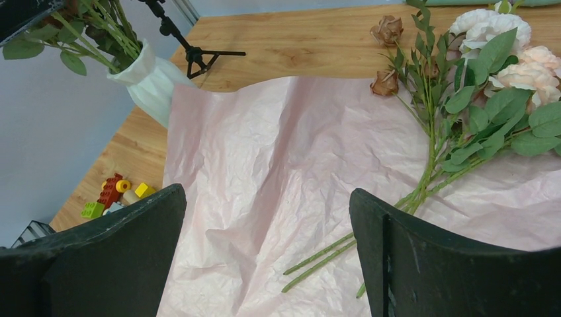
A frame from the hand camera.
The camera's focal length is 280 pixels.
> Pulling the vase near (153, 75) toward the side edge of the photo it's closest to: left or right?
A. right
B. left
B.
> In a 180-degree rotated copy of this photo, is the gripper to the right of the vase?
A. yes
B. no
B.
